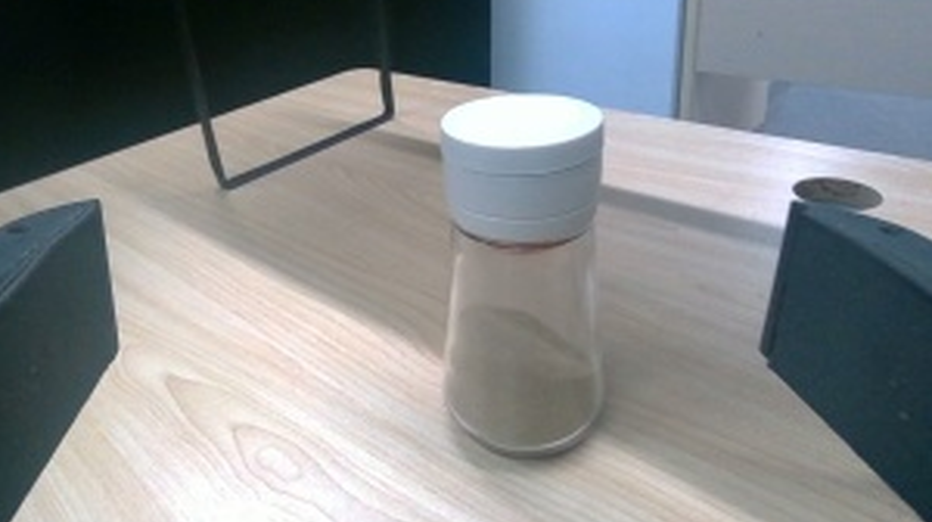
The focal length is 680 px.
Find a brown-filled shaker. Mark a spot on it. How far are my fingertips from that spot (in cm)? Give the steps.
Where the fingertips would meet: at (432, 216), depth ≈ 11.2 cm
Brown-filled shaker: at (523, 271), depth ≈ 28.6 cm
Ahead = object depth - fingertip depth = 28.6 - 11.2 = 17.4 cm
Right of the fingertips ≈ 5.2 cm
Down from the fingertips ≈ 3.4 cm
Total distance = sqrt(ahead^2 + right^2 + down^2) = sqrt(17.4^2 + 5.2^2 + 3.4^2) = 18.5 cm
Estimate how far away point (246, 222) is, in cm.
58.7
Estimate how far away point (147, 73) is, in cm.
149.5
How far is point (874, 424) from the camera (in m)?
0.08
